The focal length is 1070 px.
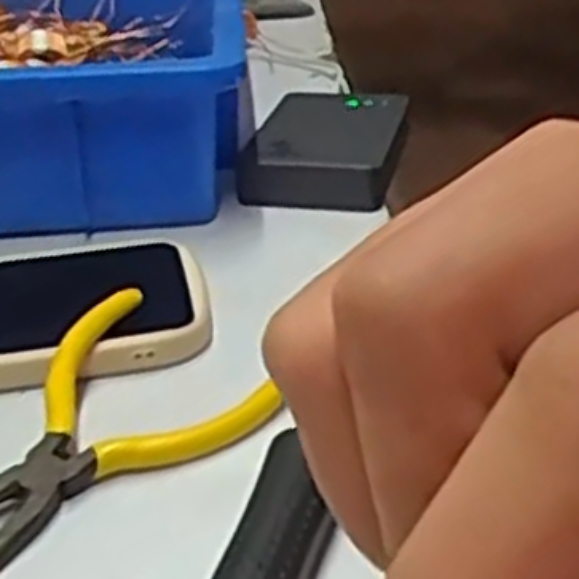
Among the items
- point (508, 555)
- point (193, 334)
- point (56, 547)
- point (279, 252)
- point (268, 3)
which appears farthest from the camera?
point (268, 3)

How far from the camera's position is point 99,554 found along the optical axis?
29.4 centimetres

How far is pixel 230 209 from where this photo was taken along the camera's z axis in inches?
18.83

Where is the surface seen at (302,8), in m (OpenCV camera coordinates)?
(0.009, -0.209, 0.778)

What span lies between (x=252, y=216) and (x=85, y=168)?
78 millimetres

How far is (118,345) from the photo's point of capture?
361 mm

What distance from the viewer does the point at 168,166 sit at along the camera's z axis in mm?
454

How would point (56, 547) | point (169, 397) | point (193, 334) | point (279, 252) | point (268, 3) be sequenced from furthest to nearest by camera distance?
point (268, 3) → point (279, 252) → point (169, 397) → point (193, 334) → point (56, 547)

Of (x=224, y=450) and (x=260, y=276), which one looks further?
(x=260, y=276)

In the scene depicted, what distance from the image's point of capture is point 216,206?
1.535ft

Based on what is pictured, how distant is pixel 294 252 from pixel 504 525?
36.5 centimetres

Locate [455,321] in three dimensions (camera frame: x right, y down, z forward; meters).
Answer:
(0.016, 0.003, 0.101)

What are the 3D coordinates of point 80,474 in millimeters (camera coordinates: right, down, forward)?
(-59, 51, 311)

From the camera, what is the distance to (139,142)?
1.449 feet

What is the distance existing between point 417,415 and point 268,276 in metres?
0.338

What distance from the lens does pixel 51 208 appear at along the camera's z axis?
1.493 feet

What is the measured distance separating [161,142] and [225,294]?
73mm

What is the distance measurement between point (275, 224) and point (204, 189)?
0.035 m

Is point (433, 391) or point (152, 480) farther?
point (152, 480)

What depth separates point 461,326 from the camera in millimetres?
101

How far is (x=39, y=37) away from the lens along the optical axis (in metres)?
0.532

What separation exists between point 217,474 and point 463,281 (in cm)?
22.5

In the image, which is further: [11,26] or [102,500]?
[11,26]
